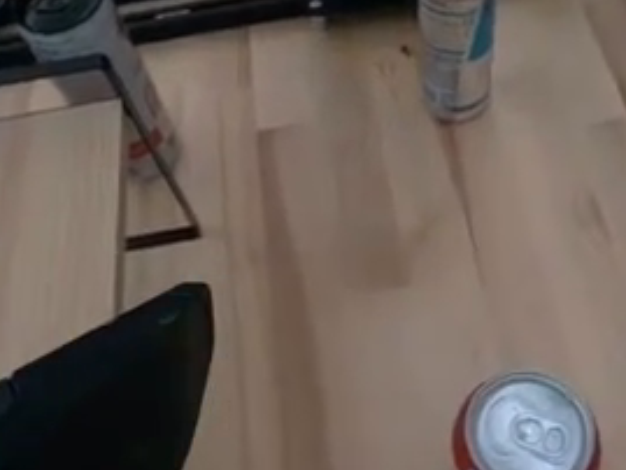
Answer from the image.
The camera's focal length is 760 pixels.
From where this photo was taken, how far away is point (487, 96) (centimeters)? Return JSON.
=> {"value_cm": 55.6}
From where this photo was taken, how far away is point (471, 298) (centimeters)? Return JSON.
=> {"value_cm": 48.8}
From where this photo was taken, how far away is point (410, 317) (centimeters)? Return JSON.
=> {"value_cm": 48.8}
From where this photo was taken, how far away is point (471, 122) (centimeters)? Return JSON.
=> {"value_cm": 56.0}
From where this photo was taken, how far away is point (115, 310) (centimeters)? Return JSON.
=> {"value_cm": 35.8}
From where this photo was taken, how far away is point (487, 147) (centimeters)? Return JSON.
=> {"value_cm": 54.6}
